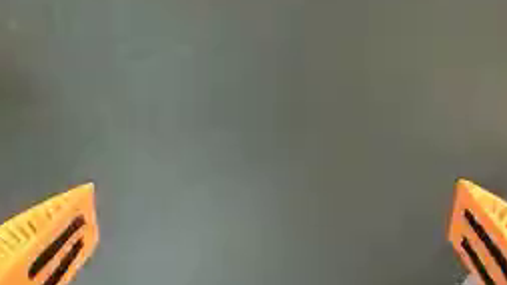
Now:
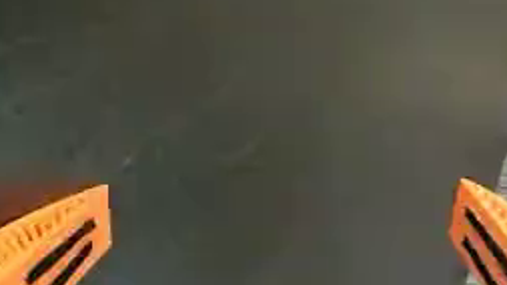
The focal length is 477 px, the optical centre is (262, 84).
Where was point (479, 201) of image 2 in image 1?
on the gripper
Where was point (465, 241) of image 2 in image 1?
on the gripper
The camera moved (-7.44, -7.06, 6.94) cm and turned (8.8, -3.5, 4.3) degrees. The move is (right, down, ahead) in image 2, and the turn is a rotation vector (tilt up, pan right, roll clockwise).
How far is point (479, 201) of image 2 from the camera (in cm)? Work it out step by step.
Same point in image 1: it moves with the camera, so can't triangulate
Depth ≈ 15.9 cm
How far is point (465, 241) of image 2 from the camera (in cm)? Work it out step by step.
Same point in image 1: it moves with the camera, so can't triangulate
Depth ≈ 17.0 cm
